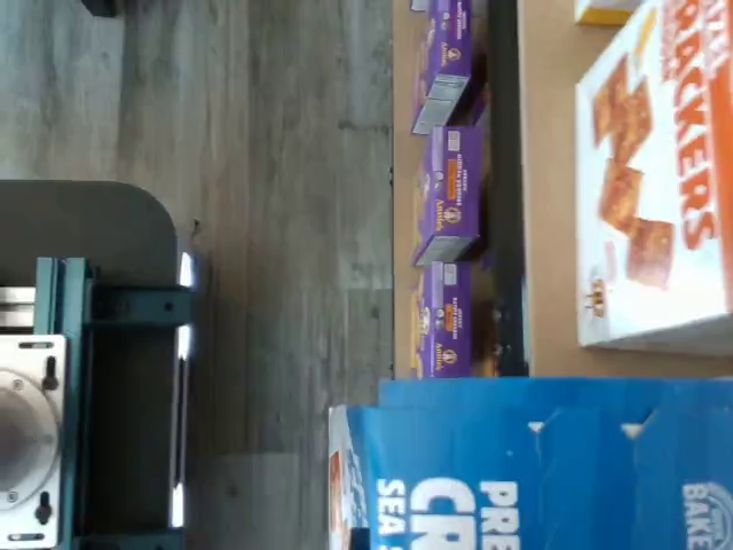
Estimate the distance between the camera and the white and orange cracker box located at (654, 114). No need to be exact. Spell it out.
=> twenty-seven centimetres
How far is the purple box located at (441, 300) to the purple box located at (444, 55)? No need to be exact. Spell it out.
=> thirty-one centimetres
